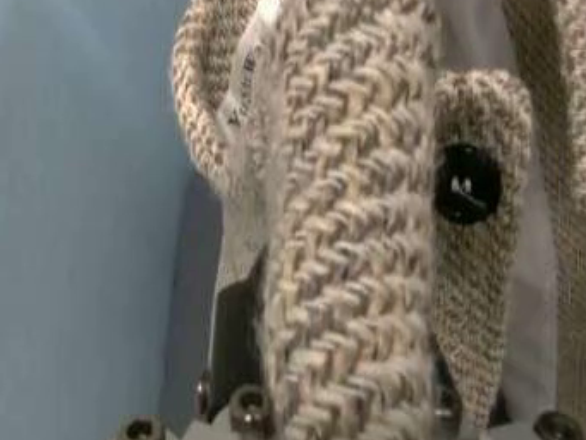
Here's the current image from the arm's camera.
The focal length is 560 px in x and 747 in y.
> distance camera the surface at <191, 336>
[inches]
29.7 in.
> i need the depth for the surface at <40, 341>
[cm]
57.9 cm.
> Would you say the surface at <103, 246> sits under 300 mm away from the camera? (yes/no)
No.
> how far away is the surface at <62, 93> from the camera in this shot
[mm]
694 mm.
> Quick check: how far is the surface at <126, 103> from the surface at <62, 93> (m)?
0.106 m.
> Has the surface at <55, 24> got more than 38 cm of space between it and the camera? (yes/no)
Yes.
